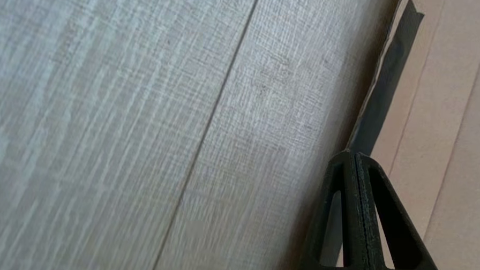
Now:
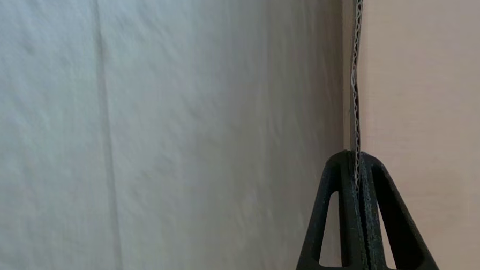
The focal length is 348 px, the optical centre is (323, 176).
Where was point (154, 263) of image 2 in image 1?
[165, 189]
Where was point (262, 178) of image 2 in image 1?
[385, 127]
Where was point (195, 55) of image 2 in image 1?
out of view
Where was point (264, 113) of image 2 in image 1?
[428, 38]
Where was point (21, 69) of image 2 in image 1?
out of view
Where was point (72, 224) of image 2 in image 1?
[50, 46]
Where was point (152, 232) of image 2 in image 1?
[188, 134]
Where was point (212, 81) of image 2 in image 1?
out of view
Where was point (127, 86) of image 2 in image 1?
out of view
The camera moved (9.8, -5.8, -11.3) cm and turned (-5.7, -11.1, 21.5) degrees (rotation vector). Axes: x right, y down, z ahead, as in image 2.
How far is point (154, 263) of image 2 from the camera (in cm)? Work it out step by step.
Same point in image 1: (165, 189)
Lens distortion: small
With the camera's turn undone = (165, 189) rotated by (5.7, 11.1, -21.5) degrees = (248, 197)
Parallax in x = 248 − 154 = 94 px
Pixels from centre = 248 − 323 = -75 px
Depth = (focal length × move right − pixels from centre × move ahead) ÷ parallax = (348 × 9.8 − (-75) × (-11.3)) ÷ 94 = (3410.4 − 847.5) ÷ 94 = 2562.9 ÷ 94 = 27.3 cm
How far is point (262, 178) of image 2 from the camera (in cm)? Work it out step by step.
Same point in image 1: (385, 127)
Lens distortion: small
With the camera's turn undone = (385, 127) rotated by (5.7, 11.1, -21.5) degrees = (427, 54)
Parallax in x = 427 − 262 = 165 px
Pixels from centre = 427 − 323 = 104 px
Depth = (focal length × move right − pixels from centre × move ahead) ÷ parallax = (348 × 9.8 − 104 × (-11.3)) ÷ 165 = (3410.4 − (-1175.2)) ÷ 165 = 4585.6 ÷ 165 = 27.8 cm
